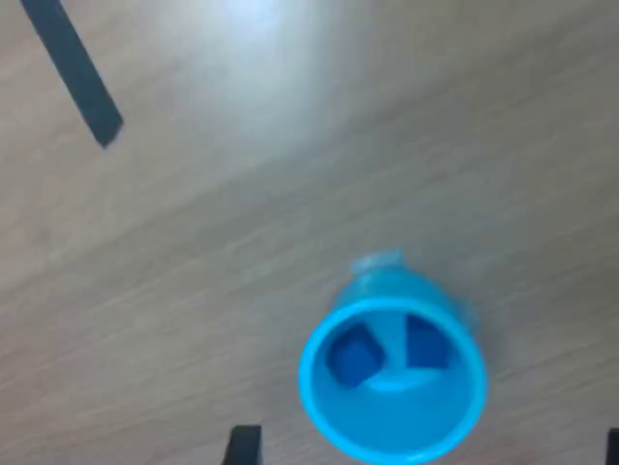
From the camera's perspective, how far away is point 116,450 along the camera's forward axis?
450 millimetres

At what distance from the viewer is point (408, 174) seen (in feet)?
1.17

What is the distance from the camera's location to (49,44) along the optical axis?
368mm

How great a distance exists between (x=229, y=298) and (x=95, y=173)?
120 mm

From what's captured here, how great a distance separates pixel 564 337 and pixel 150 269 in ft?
0.89

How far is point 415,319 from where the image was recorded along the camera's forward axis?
36.9 cm

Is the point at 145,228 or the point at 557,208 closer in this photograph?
the point at 557,208

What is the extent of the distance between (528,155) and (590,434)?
0.626 feet

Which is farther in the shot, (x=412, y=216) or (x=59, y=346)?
(x=59, y=346)

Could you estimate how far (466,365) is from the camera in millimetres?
326

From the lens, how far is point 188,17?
1.148 ft

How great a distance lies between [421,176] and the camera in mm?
357

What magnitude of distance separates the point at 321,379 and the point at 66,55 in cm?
25.1

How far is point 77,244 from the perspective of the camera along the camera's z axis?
0.41m

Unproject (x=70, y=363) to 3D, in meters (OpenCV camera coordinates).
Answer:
(-0.173, 0.094, 0.433)

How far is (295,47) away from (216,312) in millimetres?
181

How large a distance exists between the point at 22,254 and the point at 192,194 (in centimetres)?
13.3

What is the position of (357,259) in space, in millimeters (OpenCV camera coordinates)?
(31, 16, 378)

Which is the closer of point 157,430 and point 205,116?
point 205,116

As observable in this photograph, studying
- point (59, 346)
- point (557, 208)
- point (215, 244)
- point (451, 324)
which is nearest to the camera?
point (451, 324)

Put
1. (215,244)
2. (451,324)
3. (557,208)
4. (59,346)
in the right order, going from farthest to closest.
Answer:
(59,346) → (215,244) → (557,208) → (451,324)

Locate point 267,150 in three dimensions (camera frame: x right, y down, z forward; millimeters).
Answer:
(-25, -52, 366)

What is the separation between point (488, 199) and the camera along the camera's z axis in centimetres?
35.5
